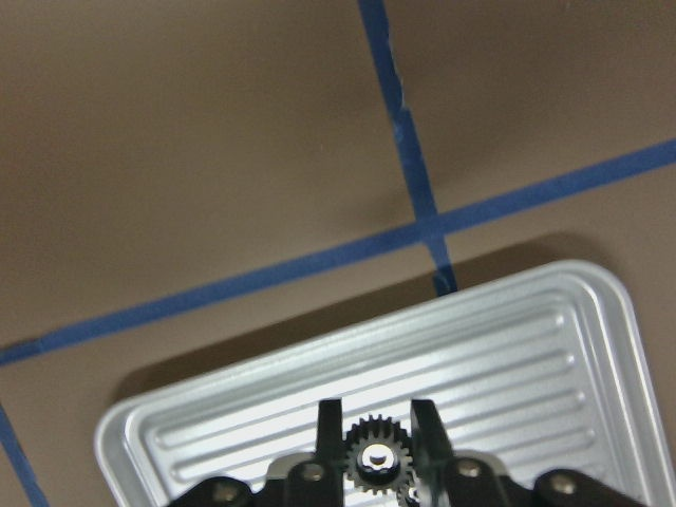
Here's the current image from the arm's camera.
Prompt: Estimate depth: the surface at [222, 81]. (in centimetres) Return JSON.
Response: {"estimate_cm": 23.1}

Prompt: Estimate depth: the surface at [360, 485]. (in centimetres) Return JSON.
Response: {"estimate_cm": 10.8}

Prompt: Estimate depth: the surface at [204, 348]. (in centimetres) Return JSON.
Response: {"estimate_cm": 25.6}

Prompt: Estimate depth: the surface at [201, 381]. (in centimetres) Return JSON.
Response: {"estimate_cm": 25.4}

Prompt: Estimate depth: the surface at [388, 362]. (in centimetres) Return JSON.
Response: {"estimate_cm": 24.6}

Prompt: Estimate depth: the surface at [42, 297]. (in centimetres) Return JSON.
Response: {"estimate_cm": 25.7}

